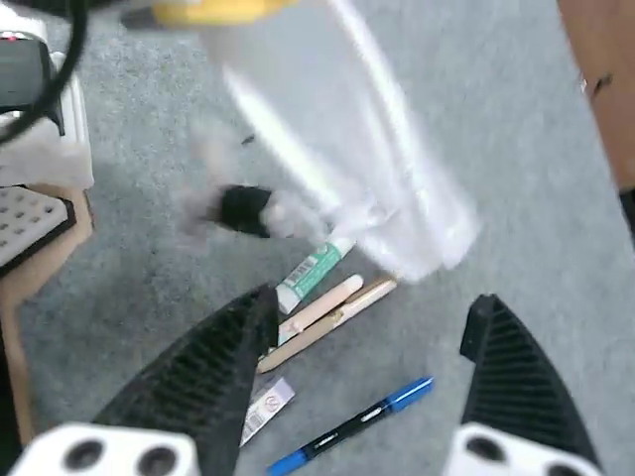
Is distance camera to the spot at (569,309) smaller than 0.99 m?
A. Yes
B. No
Answer:
A. Yes
How far does the spot at (509,268) sit from the spot at (345,270)?
A. 0.043 m
B. 0.082 m
C. 0.157 m
D. 0.302 m
Answer:
C. 0.157 m
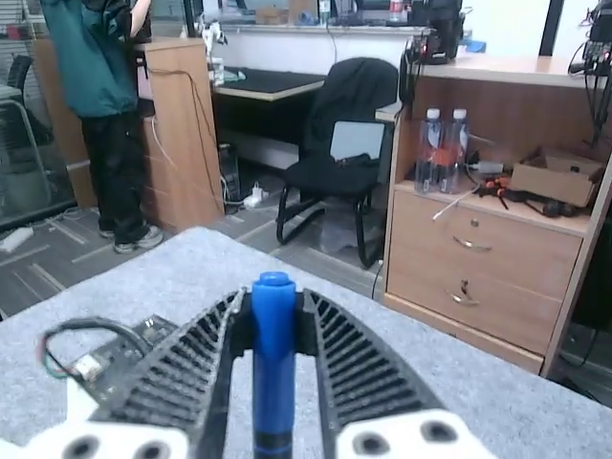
Is distance camera to the spot at (557,291) smaller than 0.58 m?
A. No
B. Yes
Answer:
A. No
How far does the spot at (204,49) sit from the spot at (413,166)?
A. 9.916 m
B. 1.228 m
C. 2.464 m
D. 4.943 m
Answer:
B. 1.228 m
